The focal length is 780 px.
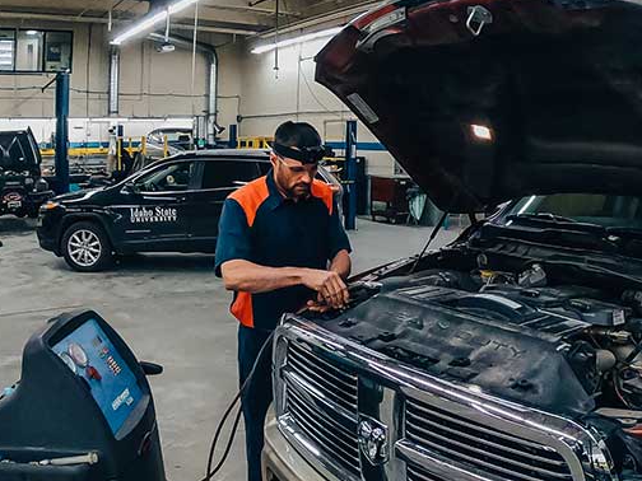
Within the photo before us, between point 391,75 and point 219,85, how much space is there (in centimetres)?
1992

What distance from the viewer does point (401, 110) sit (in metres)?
2.59

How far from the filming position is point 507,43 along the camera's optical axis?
2132 millimetres

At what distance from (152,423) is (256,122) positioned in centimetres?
1913

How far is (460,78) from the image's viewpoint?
2.36 m

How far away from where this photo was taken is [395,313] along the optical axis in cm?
213

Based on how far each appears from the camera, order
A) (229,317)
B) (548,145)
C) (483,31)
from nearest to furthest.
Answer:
1. (483,31)
2. (548,145)
3. (229,317)

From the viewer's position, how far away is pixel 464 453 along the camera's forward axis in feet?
5.23

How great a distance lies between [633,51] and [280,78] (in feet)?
59.5

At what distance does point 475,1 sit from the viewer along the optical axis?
76.3 inches

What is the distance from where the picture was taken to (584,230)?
8.86ft

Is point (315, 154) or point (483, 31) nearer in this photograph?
point (483, 31)

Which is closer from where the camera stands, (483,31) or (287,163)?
(483,31)

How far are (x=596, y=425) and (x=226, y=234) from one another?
1573 mm

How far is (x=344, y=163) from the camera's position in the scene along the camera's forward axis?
14.5 m

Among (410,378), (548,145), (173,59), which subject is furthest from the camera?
(173,59)

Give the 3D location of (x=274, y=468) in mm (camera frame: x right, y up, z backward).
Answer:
(-119, -621, -2170)

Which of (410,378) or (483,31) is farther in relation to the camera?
(483,31)

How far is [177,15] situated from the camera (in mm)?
17038

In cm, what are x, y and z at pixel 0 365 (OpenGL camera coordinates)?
(-198, -79, -531)

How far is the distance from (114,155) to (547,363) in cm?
1696

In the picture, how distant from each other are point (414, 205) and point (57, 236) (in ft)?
20.3

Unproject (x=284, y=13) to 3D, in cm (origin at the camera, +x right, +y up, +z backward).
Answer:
(-75, 504, -1757)
